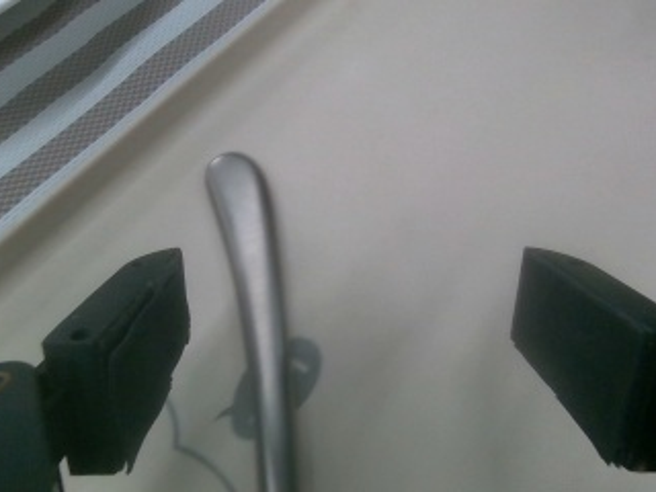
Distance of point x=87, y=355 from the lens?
0.061 meters
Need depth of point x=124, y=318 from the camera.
0.068 meters
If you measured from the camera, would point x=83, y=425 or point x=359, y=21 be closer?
point x=83, y=425
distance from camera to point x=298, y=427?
0.124 meters
